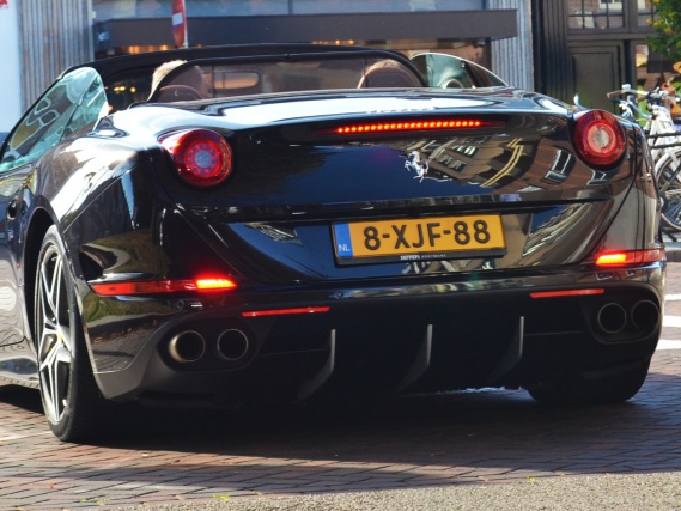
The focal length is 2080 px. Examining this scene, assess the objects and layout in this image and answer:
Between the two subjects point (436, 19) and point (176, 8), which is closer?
point (176, 8)

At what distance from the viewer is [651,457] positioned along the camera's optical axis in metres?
6.02

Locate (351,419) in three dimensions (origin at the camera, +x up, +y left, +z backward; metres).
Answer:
(-0.56, -0.04, -7.11)

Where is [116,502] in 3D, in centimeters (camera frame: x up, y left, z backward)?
(-66, 60, -556)

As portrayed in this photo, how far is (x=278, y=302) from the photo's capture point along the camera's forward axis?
605 centimetres

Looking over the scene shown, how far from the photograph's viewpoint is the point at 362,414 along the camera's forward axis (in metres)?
7.22

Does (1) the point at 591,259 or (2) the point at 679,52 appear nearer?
(1) the point at 591,259

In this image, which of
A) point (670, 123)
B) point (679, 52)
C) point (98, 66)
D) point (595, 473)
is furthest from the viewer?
point (679, 52)

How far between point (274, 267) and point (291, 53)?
1433 mm

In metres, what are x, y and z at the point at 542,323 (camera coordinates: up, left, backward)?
(-0.21, -0.62, -6.38)

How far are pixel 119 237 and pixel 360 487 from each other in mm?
1116

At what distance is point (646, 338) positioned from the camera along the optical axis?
6693mm

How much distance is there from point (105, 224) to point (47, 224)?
0.67 meters

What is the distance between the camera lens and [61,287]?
663 cm

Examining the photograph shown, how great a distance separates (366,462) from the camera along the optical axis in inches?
241

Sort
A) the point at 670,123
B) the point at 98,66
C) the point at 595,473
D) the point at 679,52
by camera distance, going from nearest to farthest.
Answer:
the point at 595,473 → the point at 98,66 → the point at 670,123 → the point at 679,52

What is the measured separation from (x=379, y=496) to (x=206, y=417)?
196 cm

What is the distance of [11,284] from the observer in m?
7.27

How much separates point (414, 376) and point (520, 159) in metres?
0.73

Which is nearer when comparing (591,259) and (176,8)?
(591,259)

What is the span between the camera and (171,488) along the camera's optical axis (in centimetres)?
576

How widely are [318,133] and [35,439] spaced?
5.24 feet

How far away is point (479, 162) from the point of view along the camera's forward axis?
6.28m
